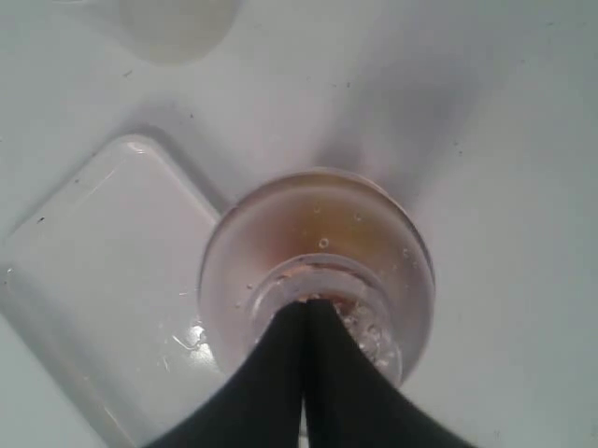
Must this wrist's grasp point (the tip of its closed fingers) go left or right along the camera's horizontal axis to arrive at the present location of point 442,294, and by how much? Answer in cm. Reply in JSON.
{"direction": "right", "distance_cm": 9.7}

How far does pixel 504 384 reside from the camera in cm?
31.2

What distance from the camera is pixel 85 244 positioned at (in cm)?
35.0

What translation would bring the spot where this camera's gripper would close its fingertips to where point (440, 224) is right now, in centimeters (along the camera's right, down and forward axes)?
(9.6, -1.7, 19.6)

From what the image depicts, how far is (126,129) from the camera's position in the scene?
0.345 metres

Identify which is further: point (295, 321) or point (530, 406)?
point (530, 406)

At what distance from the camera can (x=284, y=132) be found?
330mm

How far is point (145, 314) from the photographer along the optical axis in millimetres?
344

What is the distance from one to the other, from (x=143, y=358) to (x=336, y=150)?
0.688 feet

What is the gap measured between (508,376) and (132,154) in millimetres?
306

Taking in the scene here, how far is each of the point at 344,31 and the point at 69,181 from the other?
9.07 inches

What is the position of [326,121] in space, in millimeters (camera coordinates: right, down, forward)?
(21, -58, 326)

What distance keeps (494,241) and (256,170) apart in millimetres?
171

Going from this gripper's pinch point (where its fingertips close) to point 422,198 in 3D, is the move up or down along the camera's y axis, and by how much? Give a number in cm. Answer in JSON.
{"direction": "up", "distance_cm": 3.5}

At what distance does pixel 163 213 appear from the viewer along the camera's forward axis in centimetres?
34.2

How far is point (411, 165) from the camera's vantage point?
31.8cm

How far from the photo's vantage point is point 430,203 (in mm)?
317

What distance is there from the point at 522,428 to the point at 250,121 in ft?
0.920

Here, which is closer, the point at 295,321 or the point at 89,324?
the point at 295,321

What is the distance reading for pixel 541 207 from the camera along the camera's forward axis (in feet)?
1.009

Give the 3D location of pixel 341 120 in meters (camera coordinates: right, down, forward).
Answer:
(0.031, -0.058, 0.324)

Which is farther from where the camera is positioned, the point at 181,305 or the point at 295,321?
the point at 181,305

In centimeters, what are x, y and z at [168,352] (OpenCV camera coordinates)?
(-9.5, 11.0, 34.2)

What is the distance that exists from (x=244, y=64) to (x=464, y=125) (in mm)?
160

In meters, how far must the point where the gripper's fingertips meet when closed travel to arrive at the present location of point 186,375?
0.254
